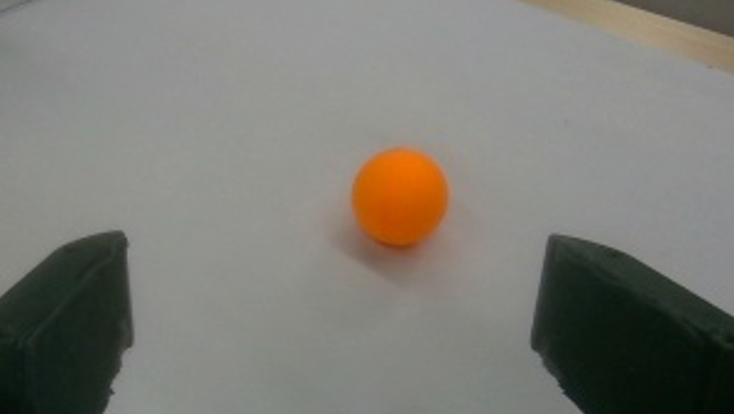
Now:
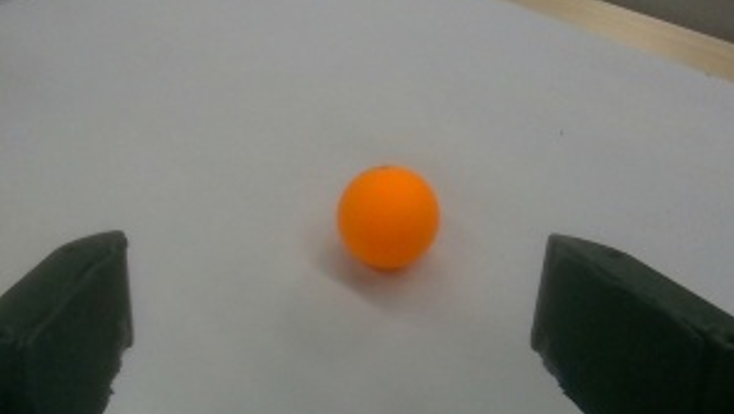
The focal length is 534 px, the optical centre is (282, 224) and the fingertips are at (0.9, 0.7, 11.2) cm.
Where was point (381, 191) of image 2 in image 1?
[393, 172]
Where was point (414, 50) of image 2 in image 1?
[424, 46]
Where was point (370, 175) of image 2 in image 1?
[383, 157]
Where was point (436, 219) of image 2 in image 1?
[445, 199]
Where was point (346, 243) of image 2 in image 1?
[359, 223]
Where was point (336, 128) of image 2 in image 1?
[349, 119]
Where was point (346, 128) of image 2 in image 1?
[358, 119]
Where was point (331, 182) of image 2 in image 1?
[344, 167]
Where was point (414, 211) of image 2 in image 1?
[424, 192]
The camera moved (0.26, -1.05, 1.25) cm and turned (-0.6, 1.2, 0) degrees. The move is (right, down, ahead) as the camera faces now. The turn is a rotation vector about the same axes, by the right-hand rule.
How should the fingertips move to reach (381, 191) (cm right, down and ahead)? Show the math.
Match in image 1: (393, 172)
Lens distortion: small
Corrected for the turn = (393, 172) rotated by (0.6, -1.2, 0) degrees = (381, 167)
Disparity in y = 167 - 191 = -24 px
Pixels from centre = 167 - 224 = -57 px
Depth = (focal length · move down - pixels from centre · move ahead) / disparity = (534 · (-1.05) - (-57) · 1.25) / (-24) = (-560.7 - (-71.25)) / (-24) = -489.45 / (-24) = 20.4 cm
Right of the camera = (x - centre x) · depth / focal length = (381 - 282) · 20.4 / 534 = 3.8 cm
Down from the camera = (y - centre y) · depth / focal length = (191 - 224) · 20.4 / 534 = -1.3 cm
Offset = (right, down, depth) - fingertips = (3.8, -1.3, 20.4) - (0.9, 0.7, 11.2) = (2.9, -2.0, 9.2) cm
Between the fingers? no
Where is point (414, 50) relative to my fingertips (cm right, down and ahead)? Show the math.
Match in image 1: (424, 46)
Lens distortion: small
Corrected for the turn = (424, 46) rotated by (0.6, -1.2, 0) degrees = (413, 41)
Disparity in y = 41 - 50 = -9 px, too small to triangulate
Depth ≈ 33.2 cm
Right of the camera = (x - centre x) · depth / focal length = (414 - 282) · 33.2 / 534 = 8.2 cm
Down from the camera = (y - centre y) · depth / focal length = (50 - 224) · 33.2 / 534 = -10.8 cm
Offset = (right, down, depth) - fingertips = (8.2, -10.8, 33.2) - (0.9, 0.7, 11.2) = (7.3, -11.5, 22.0) cm
Between the fingers? no
